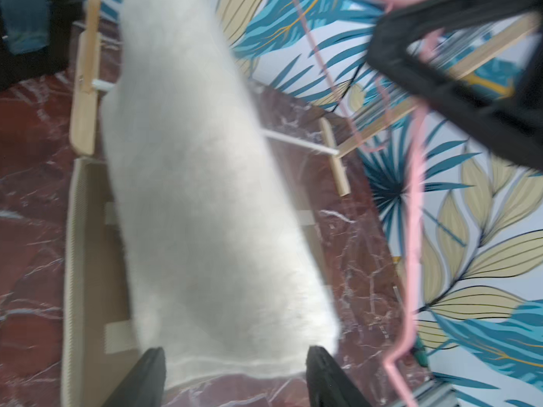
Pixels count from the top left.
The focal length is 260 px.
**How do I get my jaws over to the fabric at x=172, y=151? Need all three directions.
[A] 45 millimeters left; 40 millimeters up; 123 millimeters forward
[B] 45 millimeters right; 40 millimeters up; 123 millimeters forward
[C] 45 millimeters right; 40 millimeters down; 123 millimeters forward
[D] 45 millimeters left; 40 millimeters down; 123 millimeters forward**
A

